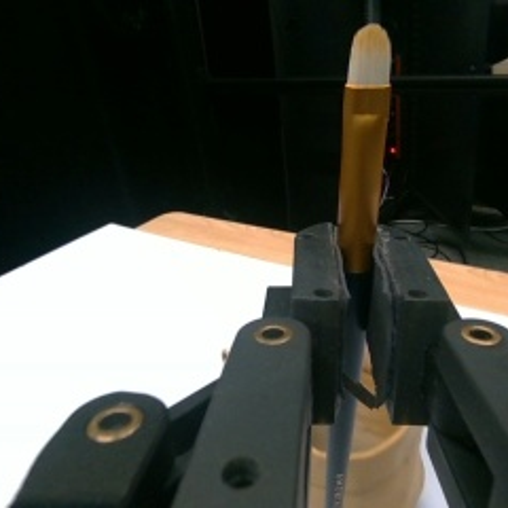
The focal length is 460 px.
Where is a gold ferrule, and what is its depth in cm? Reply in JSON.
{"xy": [367, 100], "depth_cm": 9.1}
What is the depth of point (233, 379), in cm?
6.1
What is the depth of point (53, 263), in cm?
52.7
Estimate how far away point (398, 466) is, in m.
0.184
